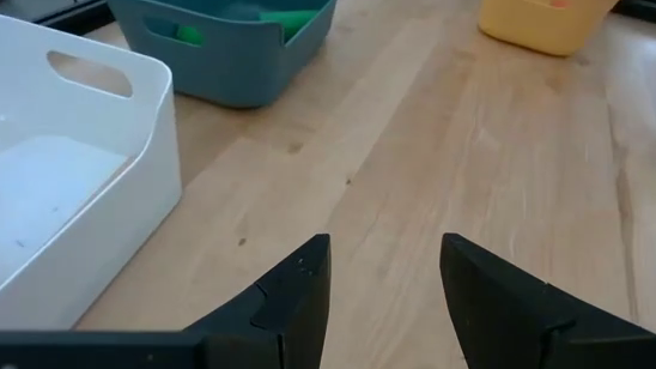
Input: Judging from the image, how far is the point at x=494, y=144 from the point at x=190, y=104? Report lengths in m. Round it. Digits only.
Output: 0.25
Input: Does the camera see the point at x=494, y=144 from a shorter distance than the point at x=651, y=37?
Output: Yep
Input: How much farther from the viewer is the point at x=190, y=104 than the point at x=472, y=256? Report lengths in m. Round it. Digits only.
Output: 0.23
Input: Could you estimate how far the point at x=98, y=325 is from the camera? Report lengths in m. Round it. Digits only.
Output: 0.19
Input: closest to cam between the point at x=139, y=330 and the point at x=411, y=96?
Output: point at x=139, y=330
